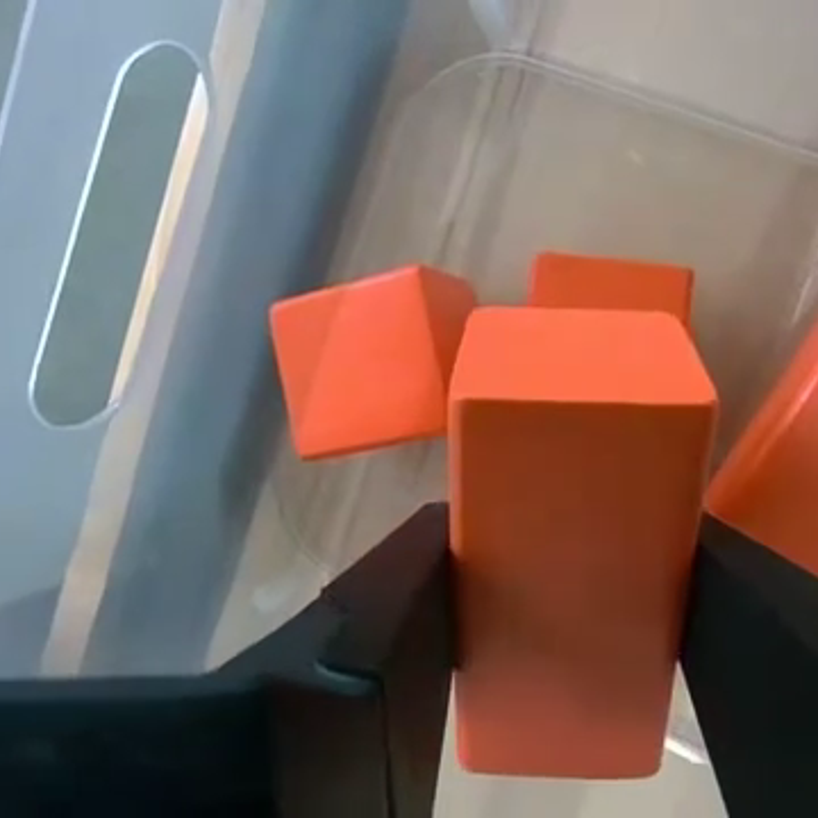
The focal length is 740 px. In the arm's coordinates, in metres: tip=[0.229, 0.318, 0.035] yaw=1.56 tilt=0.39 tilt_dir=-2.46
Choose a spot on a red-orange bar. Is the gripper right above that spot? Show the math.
Red-orange bar: at (578, 512)
Going straight down, the gripper lands at: (581, 543)
Error right in the image ≈ 0.004 m
Error up in the image ≈ 0.009 m
Image right, in the arm's axes = (cos(yaw), sin(yaw)) = (cos(1.56), sin(1.56)) = (0.011, 1.000)
Image up, in the arm's axes = (-sin(yaw), cos(yaw)) = (-1.000, 0.011)
Move = error right × image right + error up × image up = 0.004 × (0.011, 1.000) + 0.009 × (-1.000, 0.011) = (-0.009, 0.004) m
Goal = tip + move = (0.229, 0.318) + (-0.009, 0.004) = (0.220, 0.322) m
Length of the move = √((-0.009)² + 0.004²) = 0.010 m
Lined up (within 0.02 m)? 0.010 < 0.02, so yes
